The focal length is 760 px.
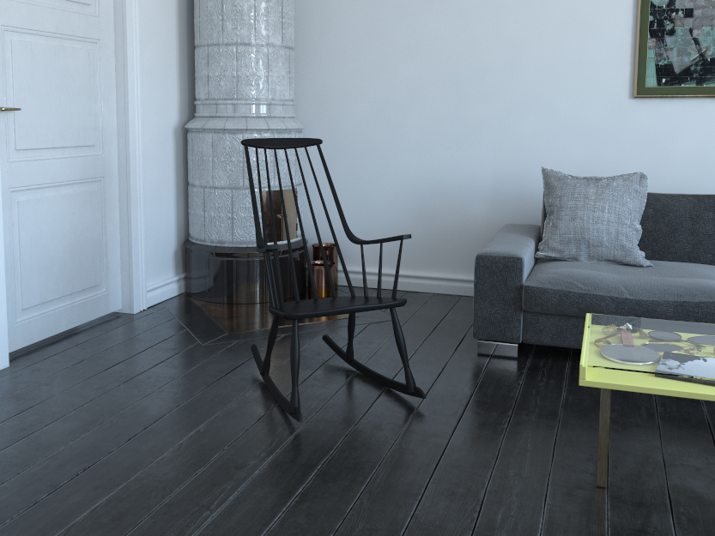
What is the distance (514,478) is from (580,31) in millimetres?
2807

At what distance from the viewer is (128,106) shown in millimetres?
4010

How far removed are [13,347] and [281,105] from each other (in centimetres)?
197

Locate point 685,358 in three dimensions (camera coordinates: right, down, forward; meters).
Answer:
(4.40, 1.20, 10.32)

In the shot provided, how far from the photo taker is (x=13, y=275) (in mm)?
3455

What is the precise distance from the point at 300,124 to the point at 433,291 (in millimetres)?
1321

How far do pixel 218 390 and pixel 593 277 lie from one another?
68.0 inches

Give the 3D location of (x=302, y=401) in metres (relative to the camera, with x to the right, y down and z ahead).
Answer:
(-0.21, 0.52, 3.01)

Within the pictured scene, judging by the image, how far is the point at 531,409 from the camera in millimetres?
2943

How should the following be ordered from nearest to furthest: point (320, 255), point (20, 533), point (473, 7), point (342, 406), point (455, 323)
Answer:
point (20, 533) < point (342, 406) < point (455, 323) < point (473, 7) < point (320, 255)

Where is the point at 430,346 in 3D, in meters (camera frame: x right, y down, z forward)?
(0.35, 0.37, 3.71)

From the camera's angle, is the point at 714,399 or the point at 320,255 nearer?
the point at 714,399

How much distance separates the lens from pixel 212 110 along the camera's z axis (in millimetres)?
4350

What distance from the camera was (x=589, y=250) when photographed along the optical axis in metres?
3.75

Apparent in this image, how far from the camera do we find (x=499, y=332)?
3.51 m

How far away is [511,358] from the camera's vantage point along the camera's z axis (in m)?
3.53

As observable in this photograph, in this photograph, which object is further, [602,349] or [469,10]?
[602,349]

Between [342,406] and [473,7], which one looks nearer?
[342,406]

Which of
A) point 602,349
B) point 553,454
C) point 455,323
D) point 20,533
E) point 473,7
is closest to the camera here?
point 20,533

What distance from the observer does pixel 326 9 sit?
4651 mm

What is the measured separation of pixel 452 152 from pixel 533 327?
1.50m

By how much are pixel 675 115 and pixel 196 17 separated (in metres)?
2.80

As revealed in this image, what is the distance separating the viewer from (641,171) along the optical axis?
426 cm
